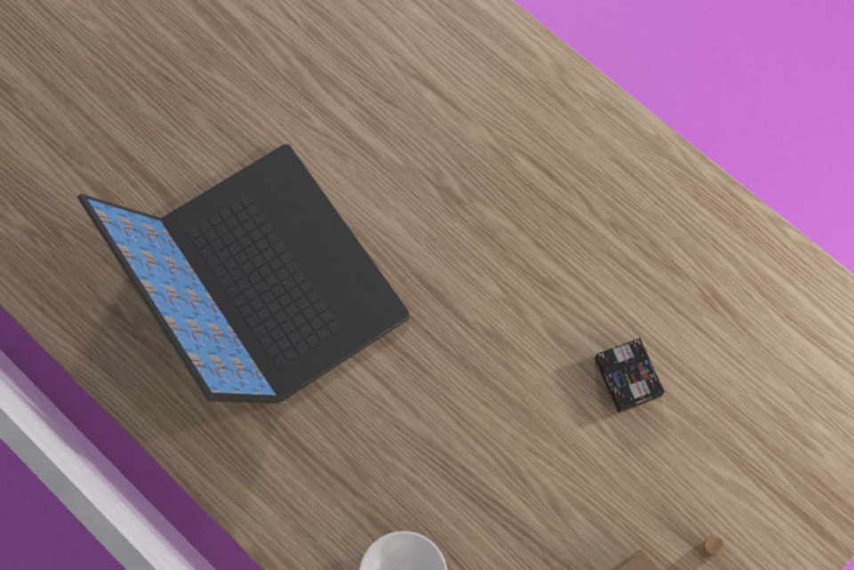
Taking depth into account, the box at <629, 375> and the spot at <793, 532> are thirty-two centimetres apart.
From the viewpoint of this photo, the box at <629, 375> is one hundred seventy-six centimetres away.
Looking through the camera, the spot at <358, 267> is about one hundred eighty-four centimetres away.
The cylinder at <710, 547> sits one hundred sixty-six centimetres from the camera.
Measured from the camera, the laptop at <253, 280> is one hundred eighty-three centimetres away.
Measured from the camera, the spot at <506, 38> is one hundred ninety-eight centimetres away.
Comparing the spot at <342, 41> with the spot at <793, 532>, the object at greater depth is the spot at <342, 41>.
